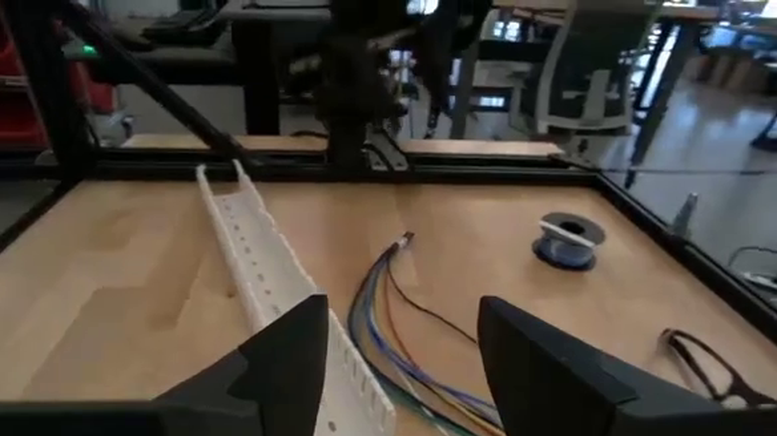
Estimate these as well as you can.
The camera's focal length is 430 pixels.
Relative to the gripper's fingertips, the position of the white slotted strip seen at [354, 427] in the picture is lower.
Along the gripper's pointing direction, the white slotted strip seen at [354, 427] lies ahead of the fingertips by 12.9 cm.
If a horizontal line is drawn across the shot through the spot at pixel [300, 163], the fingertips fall below it.
